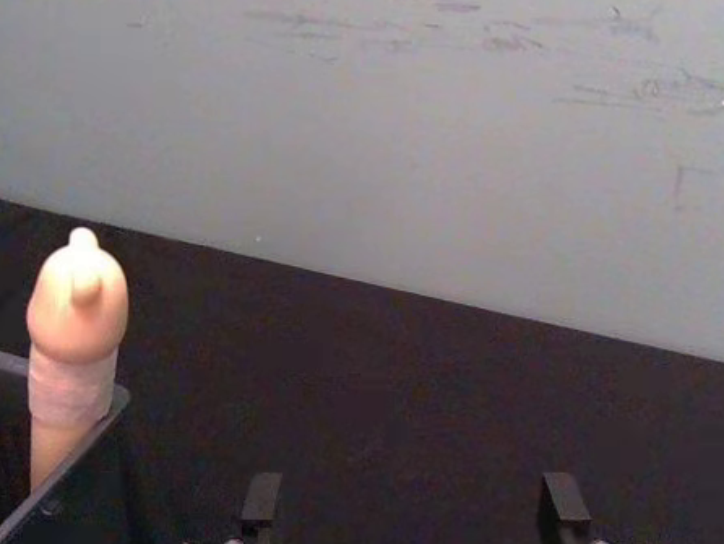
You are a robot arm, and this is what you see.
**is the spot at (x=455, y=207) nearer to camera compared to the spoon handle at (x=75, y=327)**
No

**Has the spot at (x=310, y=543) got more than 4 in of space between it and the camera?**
Yes

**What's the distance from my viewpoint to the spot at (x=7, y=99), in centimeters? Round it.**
Somewhere near 46 cm.

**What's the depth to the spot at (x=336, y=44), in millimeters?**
I'd estimate 374 mm.

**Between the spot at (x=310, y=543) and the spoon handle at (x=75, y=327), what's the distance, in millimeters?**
That's roughly 173 mm.

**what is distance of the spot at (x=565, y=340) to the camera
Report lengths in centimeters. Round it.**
It's about 39 cm away.

